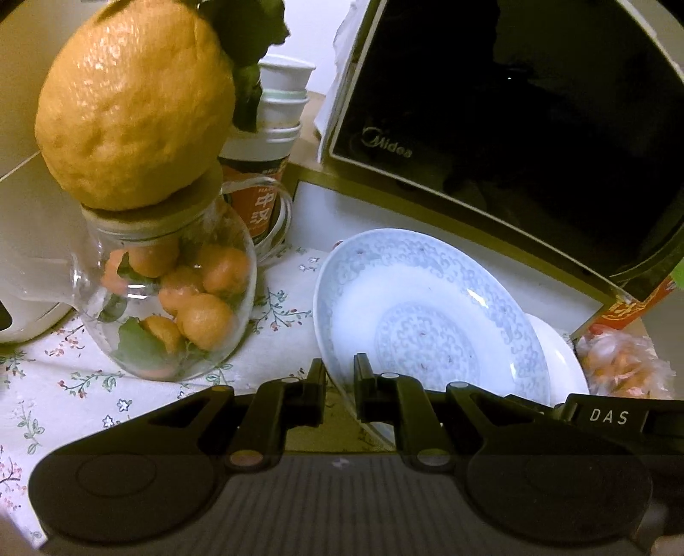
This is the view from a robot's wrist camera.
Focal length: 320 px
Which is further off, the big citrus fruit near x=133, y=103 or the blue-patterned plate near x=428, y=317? the blue-patterned plate
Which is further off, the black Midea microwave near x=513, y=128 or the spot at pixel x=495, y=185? the spot at pixel x=495, y=185
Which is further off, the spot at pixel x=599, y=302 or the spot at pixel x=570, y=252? the spot at pixel x=599, y=302
